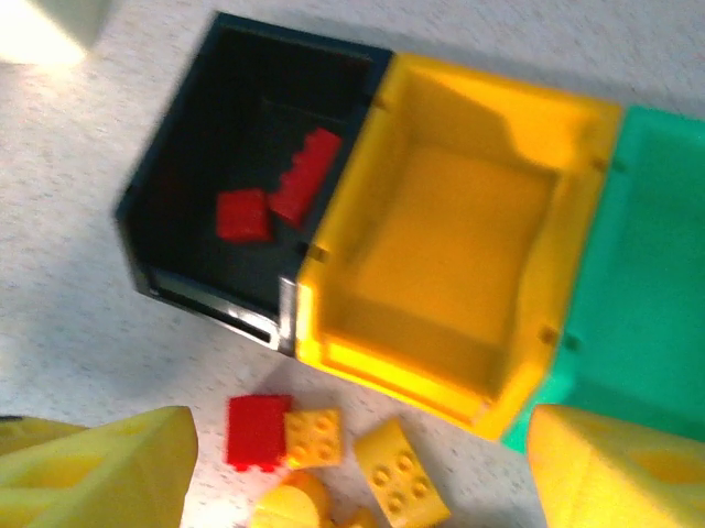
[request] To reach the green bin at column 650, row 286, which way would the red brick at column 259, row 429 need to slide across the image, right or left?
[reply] right
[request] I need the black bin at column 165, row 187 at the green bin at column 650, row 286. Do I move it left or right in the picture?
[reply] right
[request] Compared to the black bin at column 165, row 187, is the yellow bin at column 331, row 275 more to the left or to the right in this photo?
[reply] right
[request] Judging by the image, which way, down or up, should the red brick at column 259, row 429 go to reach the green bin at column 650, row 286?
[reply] up
